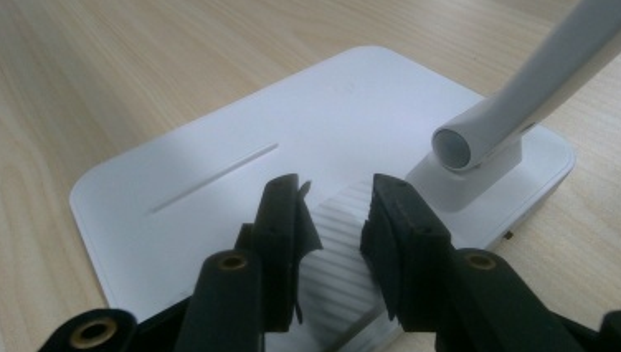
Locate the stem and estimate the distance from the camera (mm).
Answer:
[550,68], 77 mm

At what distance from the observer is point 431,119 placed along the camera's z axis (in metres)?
0.16

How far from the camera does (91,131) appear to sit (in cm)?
18.1

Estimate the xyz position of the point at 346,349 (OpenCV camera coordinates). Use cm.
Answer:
(0.9, 4.6, 9.4)

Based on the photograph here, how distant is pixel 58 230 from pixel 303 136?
107 millimetres

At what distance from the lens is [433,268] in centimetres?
7.1

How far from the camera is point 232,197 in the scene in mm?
132

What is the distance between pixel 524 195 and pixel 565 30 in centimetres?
6.9

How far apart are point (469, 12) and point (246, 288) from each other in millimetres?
267

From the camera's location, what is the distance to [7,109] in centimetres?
19.3

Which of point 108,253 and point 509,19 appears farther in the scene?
point 509,19

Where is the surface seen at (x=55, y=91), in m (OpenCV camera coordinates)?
(-0.147, -0.049, 0.203)

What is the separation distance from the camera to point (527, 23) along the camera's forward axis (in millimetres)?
244

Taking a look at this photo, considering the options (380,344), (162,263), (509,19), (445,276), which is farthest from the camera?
(509,19)

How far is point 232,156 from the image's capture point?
146 millimetres

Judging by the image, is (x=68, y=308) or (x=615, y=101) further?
(x=615, y=101)

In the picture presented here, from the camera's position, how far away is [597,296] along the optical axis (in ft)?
0.40

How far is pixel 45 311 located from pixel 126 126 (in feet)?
0.31
